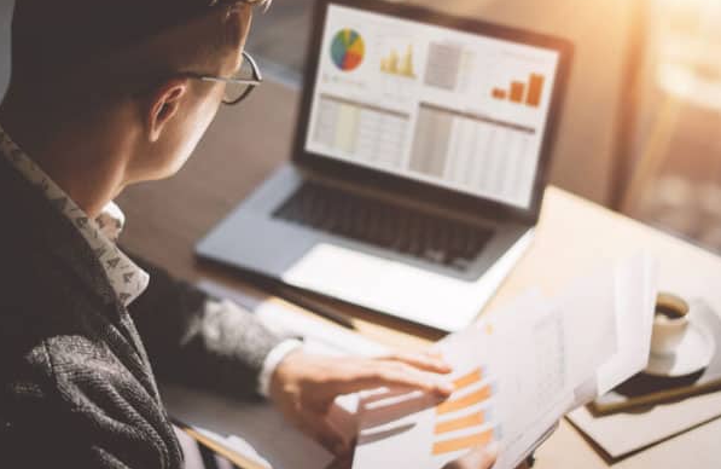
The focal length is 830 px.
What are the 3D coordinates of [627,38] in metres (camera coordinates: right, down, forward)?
(0.64, -0.47, 1.97)

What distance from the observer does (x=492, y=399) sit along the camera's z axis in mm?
1048

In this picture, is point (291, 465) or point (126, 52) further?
point (291, 465)

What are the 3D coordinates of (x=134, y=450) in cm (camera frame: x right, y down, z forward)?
(-23, 22, 85)

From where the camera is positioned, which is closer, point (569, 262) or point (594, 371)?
point (594, 371)

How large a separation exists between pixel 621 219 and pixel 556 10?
30.7 inches

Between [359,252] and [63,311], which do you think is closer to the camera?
[63,311]

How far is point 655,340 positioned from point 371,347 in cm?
39

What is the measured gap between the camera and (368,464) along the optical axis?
1.02 meters

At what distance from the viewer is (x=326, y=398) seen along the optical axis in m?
1.09

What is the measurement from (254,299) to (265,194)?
0.80 feet

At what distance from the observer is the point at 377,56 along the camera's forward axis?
140cm

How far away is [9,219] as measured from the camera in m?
0.82

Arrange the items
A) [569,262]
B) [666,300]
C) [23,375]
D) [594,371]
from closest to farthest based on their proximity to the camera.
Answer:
[23,375] → [594,371] → [666,300] → [569,262]

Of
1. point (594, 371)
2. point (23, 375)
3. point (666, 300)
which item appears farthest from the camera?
point (666, 300)

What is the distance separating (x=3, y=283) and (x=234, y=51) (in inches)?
13.5

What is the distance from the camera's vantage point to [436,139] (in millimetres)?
1398

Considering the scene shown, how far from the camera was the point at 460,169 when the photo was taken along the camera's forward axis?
4.58 ft

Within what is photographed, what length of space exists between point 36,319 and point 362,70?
77cm

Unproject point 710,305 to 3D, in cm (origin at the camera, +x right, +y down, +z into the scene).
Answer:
(53, 11, 124)

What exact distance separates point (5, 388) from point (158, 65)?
341 millimetres

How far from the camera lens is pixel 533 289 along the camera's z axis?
1166 mm

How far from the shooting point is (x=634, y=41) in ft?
6.43
